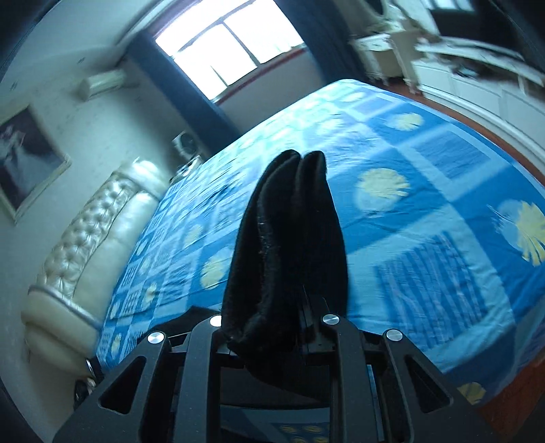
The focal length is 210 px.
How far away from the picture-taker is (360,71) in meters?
2.064

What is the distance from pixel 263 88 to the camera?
8.077ft

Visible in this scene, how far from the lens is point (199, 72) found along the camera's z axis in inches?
91.37

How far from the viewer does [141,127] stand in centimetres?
211.4

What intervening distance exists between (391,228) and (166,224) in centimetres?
122.7

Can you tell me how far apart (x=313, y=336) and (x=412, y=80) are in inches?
89.77

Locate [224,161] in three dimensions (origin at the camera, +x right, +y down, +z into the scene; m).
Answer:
(-0.335, -0.437, 1.276)

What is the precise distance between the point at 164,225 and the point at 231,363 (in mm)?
1338

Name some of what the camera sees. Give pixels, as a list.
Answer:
- black pants (290, 222)

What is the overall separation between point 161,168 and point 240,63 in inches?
74.23

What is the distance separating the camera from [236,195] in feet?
2.604

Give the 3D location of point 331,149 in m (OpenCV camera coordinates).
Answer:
(0.174, -0.253, 0.614)

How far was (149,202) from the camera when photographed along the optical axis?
1.598 metres

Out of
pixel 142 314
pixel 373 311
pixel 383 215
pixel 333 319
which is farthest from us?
pixel 142 314

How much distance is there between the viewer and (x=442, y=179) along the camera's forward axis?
1.006ft

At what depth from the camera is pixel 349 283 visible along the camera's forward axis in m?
0.312

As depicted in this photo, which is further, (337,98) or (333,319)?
(337,98)
